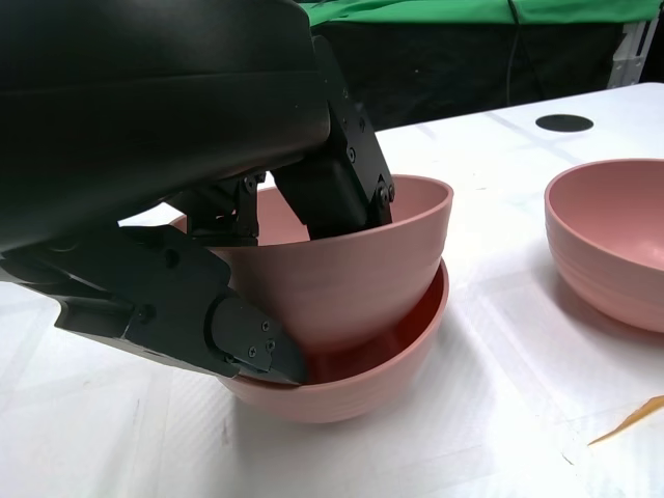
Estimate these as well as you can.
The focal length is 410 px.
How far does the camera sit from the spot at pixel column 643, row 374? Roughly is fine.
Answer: 193 mm.
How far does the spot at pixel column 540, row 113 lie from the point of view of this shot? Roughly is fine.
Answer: 500 mm.
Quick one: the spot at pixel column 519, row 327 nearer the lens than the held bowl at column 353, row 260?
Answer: No.
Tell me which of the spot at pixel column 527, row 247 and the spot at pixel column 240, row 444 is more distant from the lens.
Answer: The spot at pixel column 527, row 247.
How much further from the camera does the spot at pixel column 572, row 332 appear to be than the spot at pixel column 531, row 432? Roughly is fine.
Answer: 43 mm.
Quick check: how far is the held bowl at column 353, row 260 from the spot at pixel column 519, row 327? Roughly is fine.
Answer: 149 mm.
